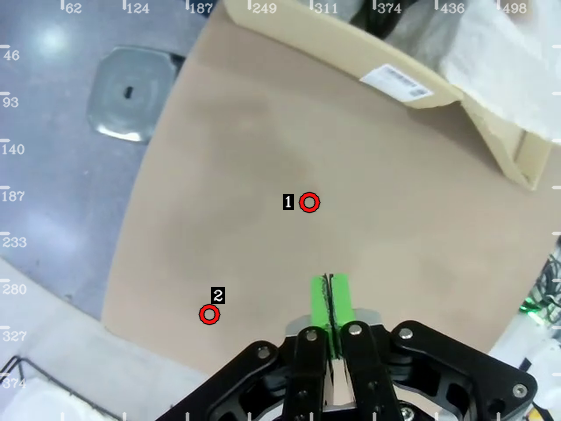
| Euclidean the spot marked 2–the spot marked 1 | 0.187m. |
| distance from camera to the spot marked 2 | 0.381m. |
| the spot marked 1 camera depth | 0.346m. |
